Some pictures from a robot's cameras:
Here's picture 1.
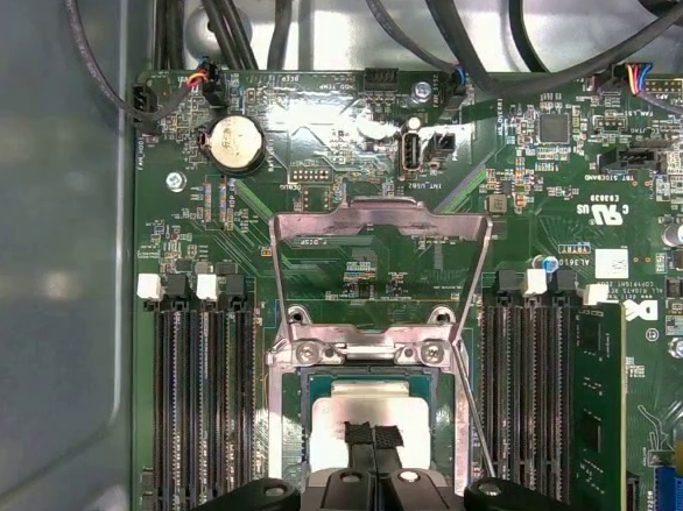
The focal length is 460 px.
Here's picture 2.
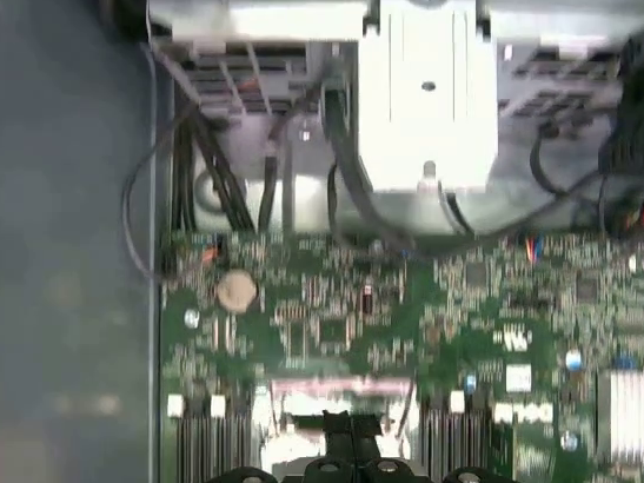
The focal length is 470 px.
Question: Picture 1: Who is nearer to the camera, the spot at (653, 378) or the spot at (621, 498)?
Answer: The spot at (621, 498).

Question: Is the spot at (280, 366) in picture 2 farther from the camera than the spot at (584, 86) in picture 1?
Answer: Yes.

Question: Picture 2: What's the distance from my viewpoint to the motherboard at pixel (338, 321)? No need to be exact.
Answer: 24 cm.

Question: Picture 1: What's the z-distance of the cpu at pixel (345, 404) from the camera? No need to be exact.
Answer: 16 cm.

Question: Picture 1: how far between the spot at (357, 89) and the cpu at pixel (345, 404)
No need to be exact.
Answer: 12 cm.

